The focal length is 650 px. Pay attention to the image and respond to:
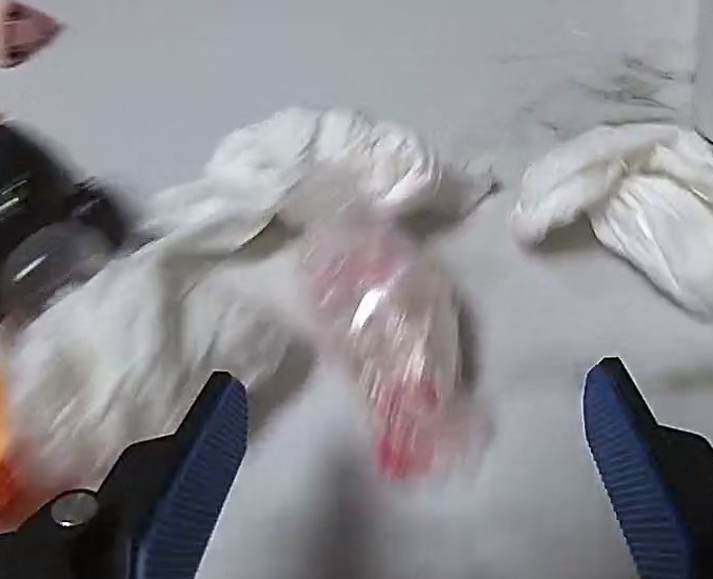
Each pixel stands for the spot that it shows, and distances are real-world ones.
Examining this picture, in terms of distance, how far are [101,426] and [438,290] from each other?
0.087 metres

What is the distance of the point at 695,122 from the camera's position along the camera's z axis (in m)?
0.210

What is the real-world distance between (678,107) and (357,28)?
0.141 metres

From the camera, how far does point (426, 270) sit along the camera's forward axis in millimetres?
159

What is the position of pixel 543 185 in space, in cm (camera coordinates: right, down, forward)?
(5.2, -2.8, 17.2)

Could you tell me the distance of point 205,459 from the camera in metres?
0.094

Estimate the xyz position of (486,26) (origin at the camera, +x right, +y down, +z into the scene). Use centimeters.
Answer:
(5.6, -11.4, 26.2)

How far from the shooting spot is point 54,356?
13.6cm

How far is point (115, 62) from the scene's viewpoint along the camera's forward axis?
0.894 ft

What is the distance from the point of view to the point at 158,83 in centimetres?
25.8

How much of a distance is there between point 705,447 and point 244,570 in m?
0.106

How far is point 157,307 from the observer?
14.1 centimetres

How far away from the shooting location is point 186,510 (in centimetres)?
8.5

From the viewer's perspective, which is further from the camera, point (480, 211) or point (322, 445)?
point (480, 211)

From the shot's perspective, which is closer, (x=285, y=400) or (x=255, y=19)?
(x=285, y=400)

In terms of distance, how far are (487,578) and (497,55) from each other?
0.656 feet

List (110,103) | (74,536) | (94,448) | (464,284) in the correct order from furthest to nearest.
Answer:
(110,103) > (464,284) > (94,448) > (74,536)

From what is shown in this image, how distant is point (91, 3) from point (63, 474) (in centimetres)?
27.8

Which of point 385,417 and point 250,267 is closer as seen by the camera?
point 385,417

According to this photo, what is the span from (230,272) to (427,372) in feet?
0.244

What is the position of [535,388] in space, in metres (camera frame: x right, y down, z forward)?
(0.046, 0.027, 0.163)

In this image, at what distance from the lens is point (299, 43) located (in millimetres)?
265

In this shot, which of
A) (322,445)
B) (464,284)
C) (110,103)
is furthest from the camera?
(110,103)
